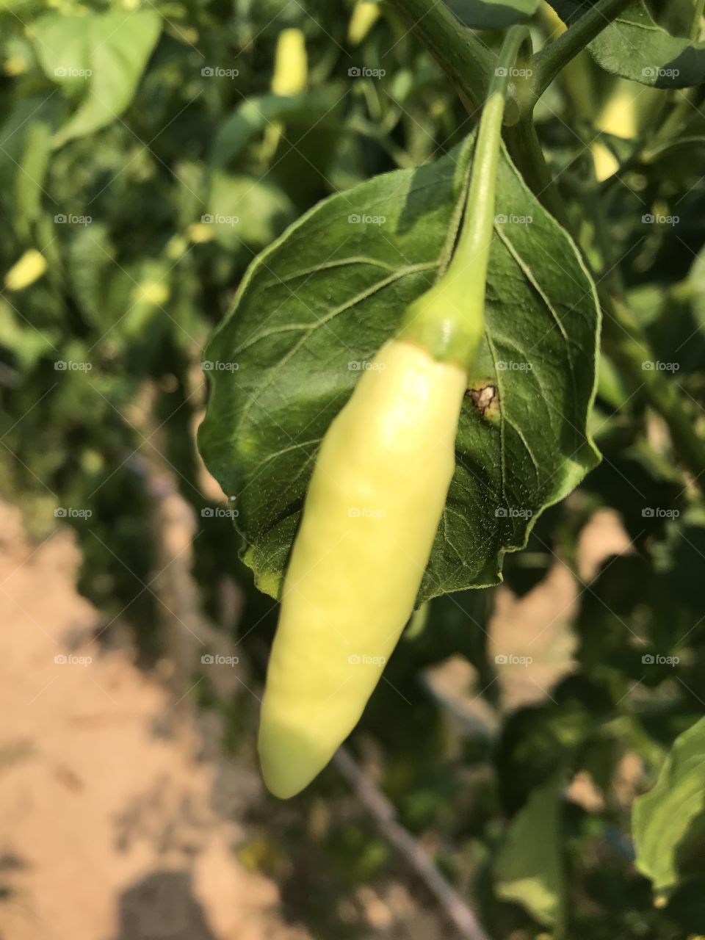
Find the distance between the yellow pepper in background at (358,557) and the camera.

178 millimeters or so.

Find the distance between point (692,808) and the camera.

257 millimeters or so.

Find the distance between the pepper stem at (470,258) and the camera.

179 millimeters or so.

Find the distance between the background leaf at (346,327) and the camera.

200 millimeters or so.

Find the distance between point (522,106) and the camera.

195 millimeters or so.

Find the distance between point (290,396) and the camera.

202 millimeters or so.

